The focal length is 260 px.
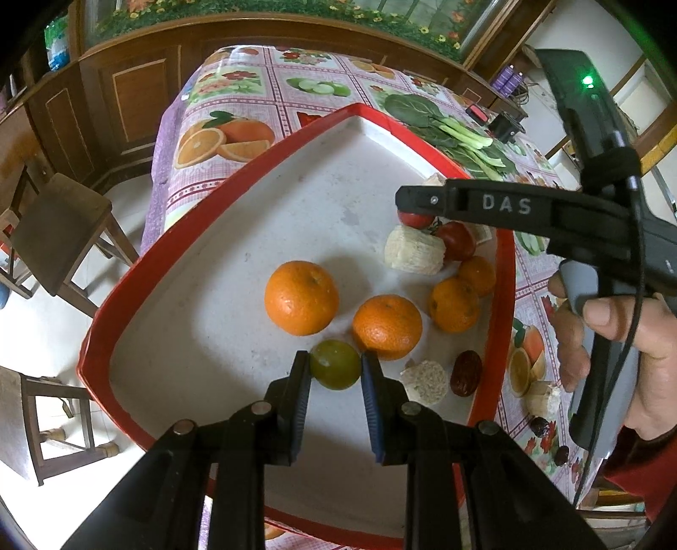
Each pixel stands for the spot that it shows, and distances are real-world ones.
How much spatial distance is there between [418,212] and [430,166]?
11.1 centimetres

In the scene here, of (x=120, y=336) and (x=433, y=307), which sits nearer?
(x=120, y=336)

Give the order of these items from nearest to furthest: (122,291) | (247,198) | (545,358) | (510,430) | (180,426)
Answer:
(180,426) < (122,291) < (247,198) < (510,430) < (545,358)

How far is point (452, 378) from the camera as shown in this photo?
0.150m

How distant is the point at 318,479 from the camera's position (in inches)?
4.19

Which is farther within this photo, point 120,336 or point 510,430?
point 510,430

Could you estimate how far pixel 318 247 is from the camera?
0.517 feet

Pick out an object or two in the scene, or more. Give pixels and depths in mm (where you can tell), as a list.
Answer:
- small green round fruit (335, 364): 112 mm
- dark date (466, 372): 146 mm
- red-rimmed white tray (130, 277): 88 mm
- wooden chair (59, 228)

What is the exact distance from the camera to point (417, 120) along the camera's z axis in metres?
0.271

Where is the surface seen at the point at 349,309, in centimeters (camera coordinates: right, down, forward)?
(0.9, 1.1, 14.9)

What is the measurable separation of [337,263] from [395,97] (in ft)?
0.943

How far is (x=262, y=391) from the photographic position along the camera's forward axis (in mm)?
116

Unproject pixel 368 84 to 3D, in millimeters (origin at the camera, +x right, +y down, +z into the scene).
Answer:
(49, -305, 291)

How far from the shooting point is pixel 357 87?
27.8cm

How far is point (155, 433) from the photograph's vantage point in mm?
85

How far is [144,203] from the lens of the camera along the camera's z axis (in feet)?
2.861

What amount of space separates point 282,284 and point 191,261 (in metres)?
0.057

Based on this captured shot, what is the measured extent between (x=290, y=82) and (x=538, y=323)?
408 millimetres
